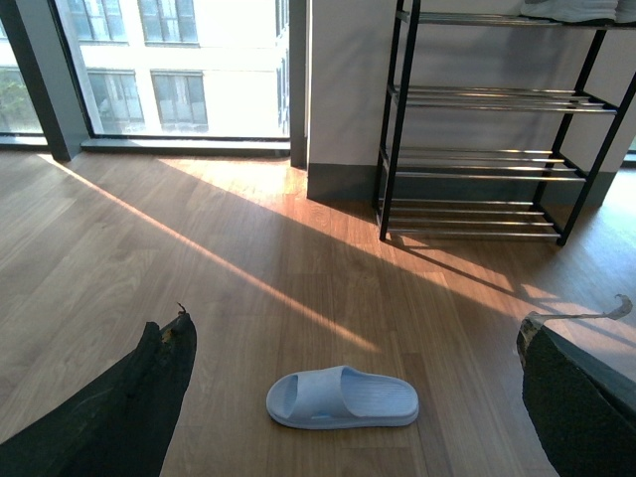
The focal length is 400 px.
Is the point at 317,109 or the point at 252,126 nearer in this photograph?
the point at 317,109

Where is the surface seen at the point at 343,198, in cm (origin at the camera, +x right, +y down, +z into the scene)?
(8.1, -14.3, 124.6)

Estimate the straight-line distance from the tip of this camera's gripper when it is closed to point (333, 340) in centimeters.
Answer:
66.8

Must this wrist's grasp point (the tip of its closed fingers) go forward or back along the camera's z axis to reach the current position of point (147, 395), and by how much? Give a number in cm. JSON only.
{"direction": "back", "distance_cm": 2.5}

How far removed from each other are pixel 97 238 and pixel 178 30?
0.93m

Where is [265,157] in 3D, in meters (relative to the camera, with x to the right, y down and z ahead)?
(-0.204, -0.340, 1.560)

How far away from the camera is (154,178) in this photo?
137.5 cm

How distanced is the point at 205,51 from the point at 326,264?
1104 millimetres

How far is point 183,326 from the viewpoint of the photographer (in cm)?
9.2

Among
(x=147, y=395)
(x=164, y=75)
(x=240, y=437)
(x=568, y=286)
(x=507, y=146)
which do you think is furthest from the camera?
(x=164, y=75)

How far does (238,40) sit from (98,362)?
128.9 cm

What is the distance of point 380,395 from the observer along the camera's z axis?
0.63m

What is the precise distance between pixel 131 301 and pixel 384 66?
84.3cm

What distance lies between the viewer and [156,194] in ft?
4.16

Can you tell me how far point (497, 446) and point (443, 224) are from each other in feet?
2.16

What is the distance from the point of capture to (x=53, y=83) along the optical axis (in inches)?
56.28

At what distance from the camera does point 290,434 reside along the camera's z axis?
59.8cm

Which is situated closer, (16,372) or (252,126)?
(16,372)

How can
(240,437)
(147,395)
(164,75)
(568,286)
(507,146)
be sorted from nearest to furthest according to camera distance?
(147,395) < (240,437) < (568,286) < (507,146) < (164,75)

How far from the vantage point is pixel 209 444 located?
58.2 cm

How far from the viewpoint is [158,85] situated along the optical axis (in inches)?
64.03

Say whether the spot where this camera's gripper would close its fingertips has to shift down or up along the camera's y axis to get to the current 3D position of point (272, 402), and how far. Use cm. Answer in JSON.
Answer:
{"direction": "down", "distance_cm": 22.8}

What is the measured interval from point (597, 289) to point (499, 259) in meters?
0.21

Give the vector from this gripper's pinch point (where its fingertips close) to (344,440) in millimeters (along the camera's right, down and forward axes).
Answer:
(31, 274, 491)

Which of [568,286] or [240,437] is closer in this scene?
[240,437]

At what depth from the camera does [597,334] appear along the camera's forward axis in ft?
2.52

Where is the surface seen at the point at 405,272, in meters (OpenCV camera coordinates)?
(0.205, 0.067, 0.920)
